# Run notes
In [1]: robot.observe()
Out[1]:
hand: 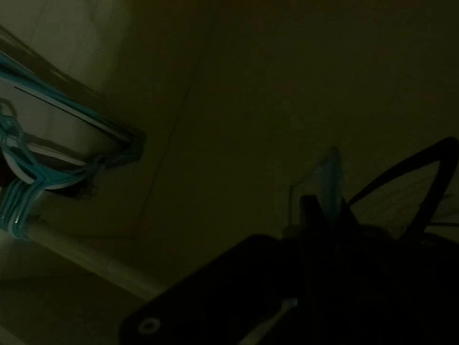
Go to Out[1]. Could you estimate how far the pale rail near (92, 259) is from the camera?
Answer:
50 cm
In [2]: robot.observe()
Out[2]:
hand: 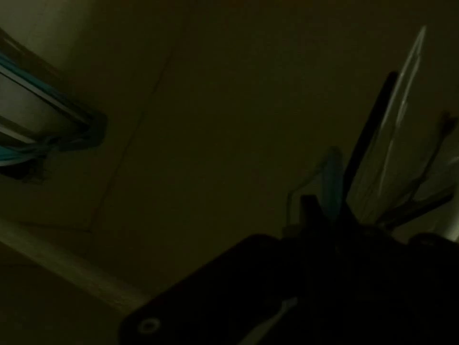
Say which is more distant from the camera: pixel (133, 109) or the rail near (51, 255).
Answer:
pixel (133, 109)
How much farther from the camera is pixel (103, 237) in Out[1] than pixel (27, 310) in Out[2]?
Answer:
27 cm
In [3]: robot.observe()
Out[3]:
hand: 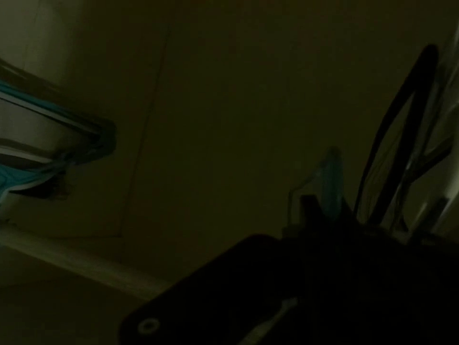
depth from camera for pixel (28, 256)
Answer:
68 cm
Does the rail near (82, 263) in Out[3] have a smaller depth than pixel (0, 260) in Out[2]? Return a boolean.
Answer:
true
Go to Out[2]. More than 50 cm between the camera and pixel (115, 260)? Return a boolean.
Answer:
true
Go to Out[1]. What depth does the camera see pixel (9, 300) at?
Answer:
59 cm
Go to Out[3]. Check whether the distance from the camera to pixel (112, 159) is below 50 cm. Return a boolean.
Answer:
false
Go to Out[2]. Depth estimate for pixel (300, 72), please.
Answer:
79 cm
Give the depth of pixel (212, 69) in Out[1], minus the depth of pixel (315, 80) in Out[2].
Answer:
15 cm
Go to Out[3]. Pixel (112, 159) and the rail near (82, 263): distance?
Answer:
41 cm
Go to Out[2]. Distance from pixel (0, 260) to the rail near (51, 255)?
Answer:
33 cm
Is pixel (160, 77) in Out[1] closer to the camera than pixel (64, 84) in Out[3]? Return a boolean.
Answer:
false
